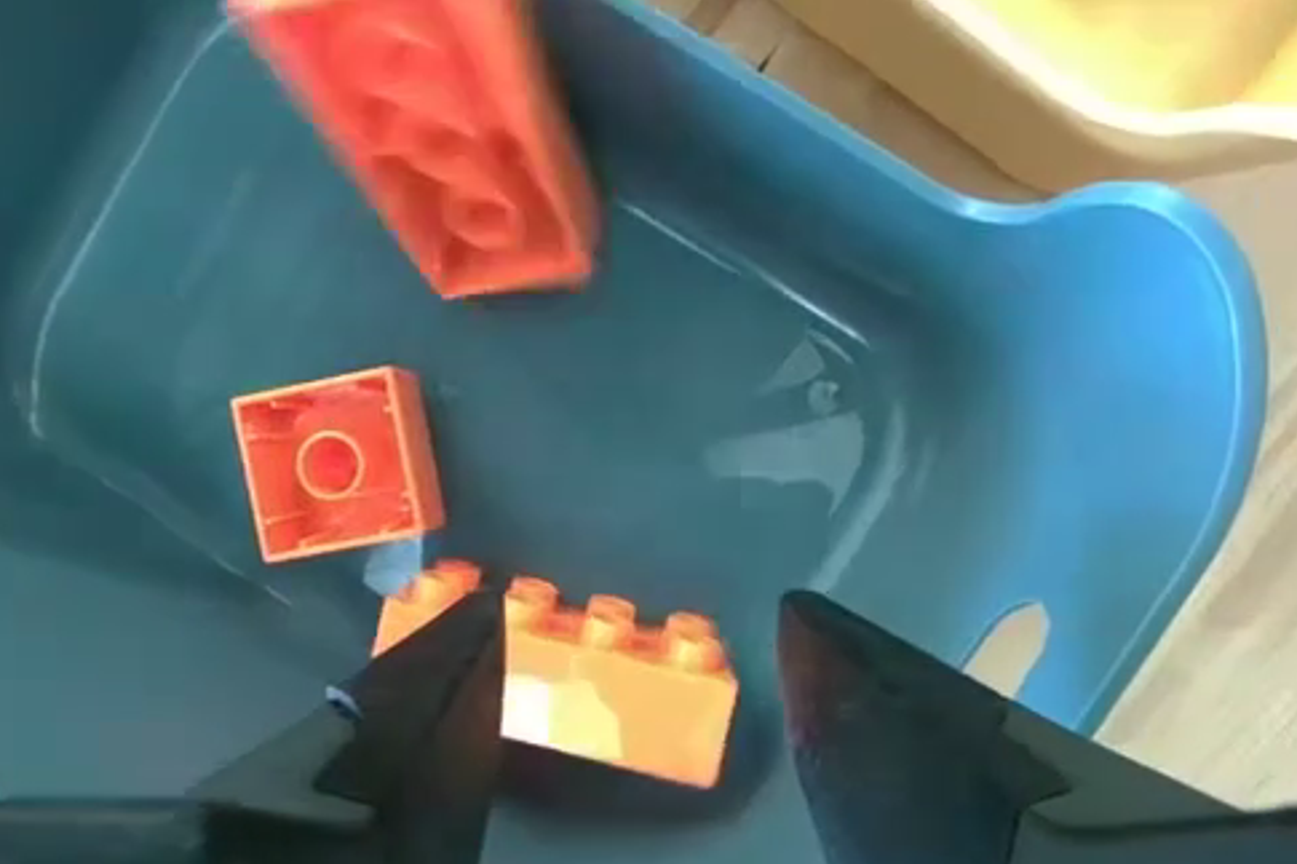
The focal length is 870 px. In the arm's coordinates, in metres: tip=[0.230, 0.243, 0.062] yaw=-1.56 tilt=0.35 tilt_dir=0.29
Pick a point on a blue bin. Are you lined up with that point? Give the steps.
Blue bin: pixel (886, 391)
Where the gripper would land: (660, 571)
Gap right in the picture ≈ 0.045 m
Gap up in the picture ≈ 0.038 m
Picture right, in the arm's axes = (cos(yaw), sin(yaw)) = (cos(-1.56), sin(-1.56)) = (0.011, -1.000)
Picture up, in the arm's axes = (-sin(yaw), cos(yaw)) = (1.000, 0.011)
Move = gap right · picture right + gap up · picture up = 0.045 · (0.011, -1.000) + 0.038 · (1.000, 0.011) = (0.038, -0.045) m
New position = tip + move = (0.230, 0.243) + (0.038, -0.045) = (0.268, 0.198) m
Distance to move = √(0.038² + (-0.045)²) = 0.059 m
Lined up (within 0.02 m)? 0.059 ≥ 0.02, so no
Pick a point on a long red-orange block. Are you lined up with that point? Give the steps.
Long red-orange block: pixel (619, 688)
Where the gripper would land: (660, 571)
Gap right in the picture ≈ -0.007 m
Gap up in the picture ≈ -0.017 m
Picture right, in the arm's axes = (cos(yaw), sin(yaw)) = (cos(-1.56), sin(-1.56)) = (0.011, -1.000)
Picture up, in the arm's axes = (-sin(yaw), cos(yaw)) = (1.000, 0.011)
Move = gap right · picture right + gap up · picture up = -0.007 · (0.011, -1.000) + (-0.017) · (1.000, 0.011) = (-0.017, 0.007) m
New position = tip + move = (0.230, 0.243) + (-0.017, 0.007) = (0.213, 0.250) m
Distance to move = √((-0.017)² + 0.007²) = 0.018 m
Lined up (within 0.02 m)? 0.018 < 0.02, so yes
